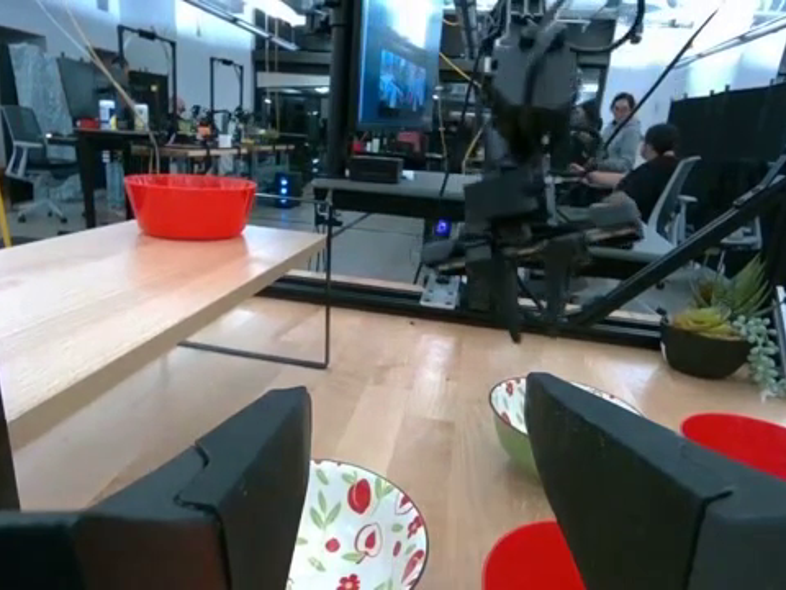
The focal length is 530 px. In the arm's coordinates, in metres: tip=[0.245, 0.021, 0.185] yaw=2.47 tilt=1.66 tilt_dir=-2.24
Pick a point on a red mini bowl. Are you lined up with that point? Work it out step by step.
Red mini bowl: at (190, 207)
Spot straight below the gripper: below the image
Error right in the image ≈ -0.156 m
Error up in the image ≈ 0.347 m
Image right, in the arm's axes = (cos(yaw), sin(yaw)) = (cos(2.47), sin(2.47)) = (-0.783, 0.622)
Image up, in the arm's axes = (-sin(yaw), cos(yaw)) = (-0.622, -0.783)
Move = error right × image right + error up × image up = -0.156 × (-0.783, 0.622) + 0.347 × (-0.622, -0.783) = (-0.094, -0.369) m
Target = tip + move = (0.245, 0.021) + (-0.094, -0.369) = (0.151, -0.348) m
Length of the move = √((-0.094)² + (-0.369)²) = 0.381 m
Lined up (within 0.02 m)? 0.381 ≥ 0.02, so no
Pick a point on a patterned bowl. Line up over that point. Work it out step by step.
Patterned bowl: at (362, 546)
Spot straight below the gripper: below the image
Error right in the image ≈ 0.003 m
Error up in the image ≈ 0.159 m
Image right, in the arm's axes = (cos(yaw), sin(yaw)) = (cos(2.47), sin(2.47)) = (-0.783, 0.622)
Image up, in the arm's axes = (-sin(yaw), cos(yaw)) = (-0.622, -0.783)
Move = error right × image right + error up × image up = 0.003 × (-0.783, 0.622) + 0.159 × (-0.622, -0.783) = (-0.101, -0.123) m
Target = tip + move = (0.245, 0.021) + (-0.101, -0.123) = (0.144, -0.102) m
Length of the move = √((-0.101)² + (-0.123)²) = 0.159 m
Lined up before moving (within 0.02 m)? 0.159 ≥ 0.02, so no
